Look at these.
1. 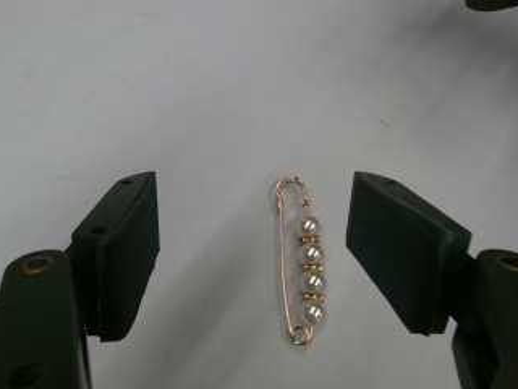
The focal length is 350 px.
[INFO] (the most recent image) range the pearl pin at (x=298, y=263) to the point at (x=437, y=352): 2.8 inches
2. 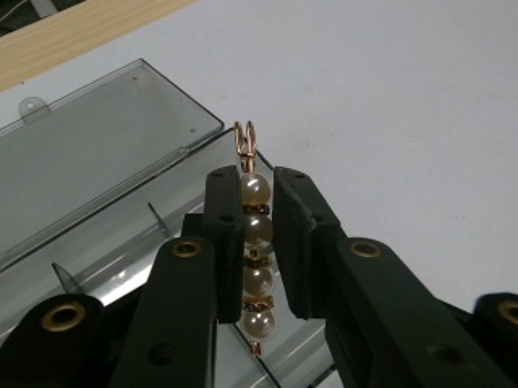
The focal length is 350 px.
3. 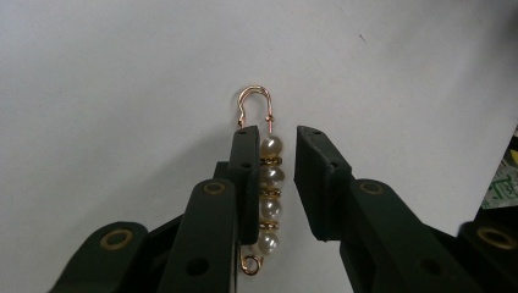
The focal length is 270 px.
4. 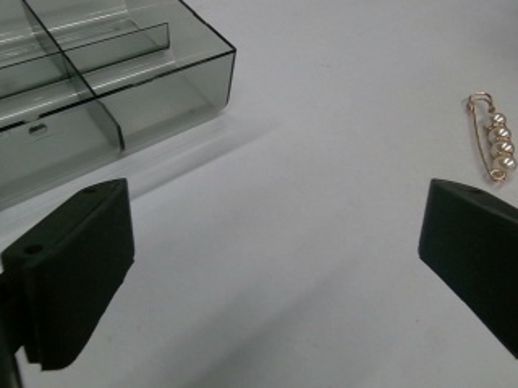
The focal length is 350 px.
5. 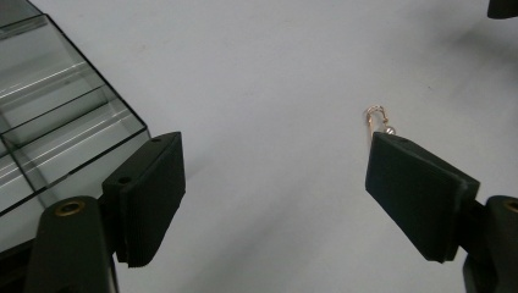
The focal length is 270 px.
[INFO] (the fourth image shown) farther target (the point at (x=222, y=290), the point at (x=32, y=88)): the point at (x=32, y=88)
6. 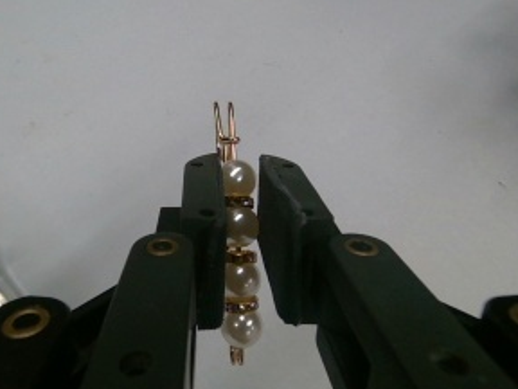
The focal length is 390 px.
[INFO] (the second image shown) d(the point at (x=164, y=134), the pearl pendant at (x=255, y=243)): 5.7 inches
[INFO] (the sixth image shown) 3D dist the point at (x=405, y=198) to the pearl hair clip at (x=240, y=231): 5.7 inches
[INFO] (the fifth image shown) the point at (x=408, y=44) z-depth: 10.9 inches
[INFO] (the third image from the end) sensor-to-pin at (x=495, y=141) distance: 8.5 inches
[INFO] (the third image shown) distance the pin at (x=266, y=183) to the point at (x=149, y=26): 3.0 inches
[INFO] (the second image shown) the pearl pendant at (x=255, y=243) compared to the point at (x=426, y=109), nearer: the pearl pendant at (x=255, y=243)
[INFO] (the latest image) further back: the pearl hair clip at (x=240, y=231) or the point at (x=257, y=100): the point at (x=257, y=100)
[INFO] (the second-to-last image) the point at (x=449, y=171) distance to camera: 2.8 inches
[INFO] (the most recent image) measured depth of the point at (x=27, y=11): 8.8 inches
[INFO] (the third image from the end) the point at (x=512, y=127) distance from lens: 9.2 inches
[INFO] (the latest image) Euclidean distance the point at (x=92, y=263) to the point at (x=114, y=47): 5.3 inches
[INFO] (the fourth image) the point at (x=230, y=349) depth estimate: 5.1 inches
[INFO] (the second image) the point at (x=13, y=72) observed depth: 11.2 inches
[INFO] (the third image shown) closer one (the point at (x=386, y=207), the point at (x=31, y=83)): the point at (x=386, y=207)
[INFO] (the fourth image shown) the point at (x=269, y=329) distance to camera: 5.4 inches
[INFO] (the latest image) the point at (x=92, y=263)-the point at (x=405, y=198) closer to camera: the point at (x=92, y=263)
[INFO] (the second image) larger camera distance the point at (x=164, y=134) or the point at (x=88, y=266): the point at (x=164, y=134)
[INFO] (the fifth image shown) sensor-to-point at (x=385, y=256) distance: 6.4 inches
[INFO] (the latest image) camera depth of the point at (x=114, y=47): 8.9 inches
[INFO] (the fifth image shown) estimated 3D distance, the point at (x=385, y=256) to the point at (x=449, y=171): 4.5 inches
